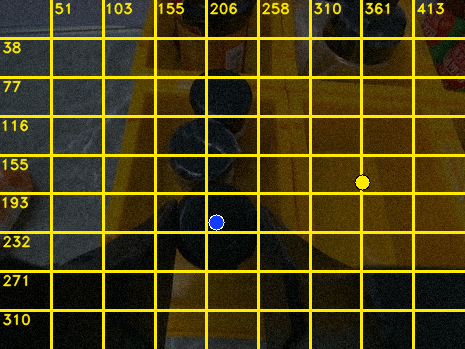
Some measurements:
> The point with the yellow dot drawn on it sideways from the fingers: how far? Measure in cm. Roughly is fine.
right: 13
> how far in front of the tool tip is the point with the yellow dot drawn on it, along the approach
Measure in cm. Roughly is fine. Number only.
9
